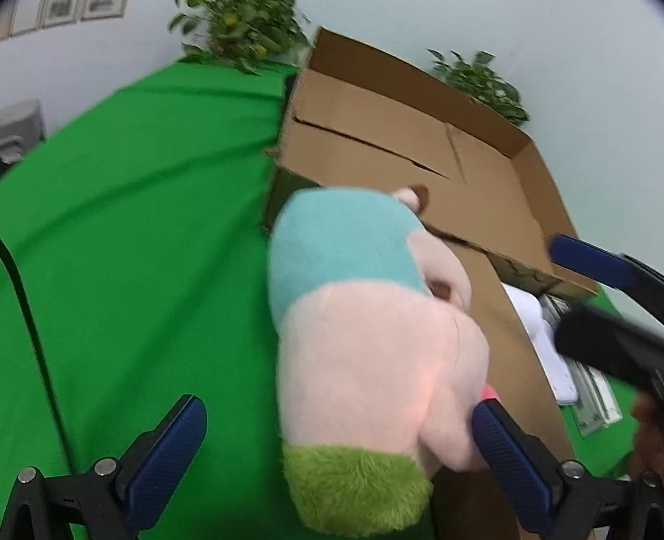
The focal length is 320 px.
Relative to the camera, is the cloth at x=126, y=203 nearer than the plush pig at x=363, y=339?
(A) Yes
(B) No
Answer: B
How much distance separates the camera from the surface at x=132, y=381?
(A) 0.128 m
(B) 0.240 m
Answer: A
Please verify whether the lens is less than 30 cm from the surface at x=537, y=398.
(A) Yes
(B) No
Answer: A
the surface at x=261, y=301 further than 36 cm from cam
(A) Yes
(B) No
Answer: B
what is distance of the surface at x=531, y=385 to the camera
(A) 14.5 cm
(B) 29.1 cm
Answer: A
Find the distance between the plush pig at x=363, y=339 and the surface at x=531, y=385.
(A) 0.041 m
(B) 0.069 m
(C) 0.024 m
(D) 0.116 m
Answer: D
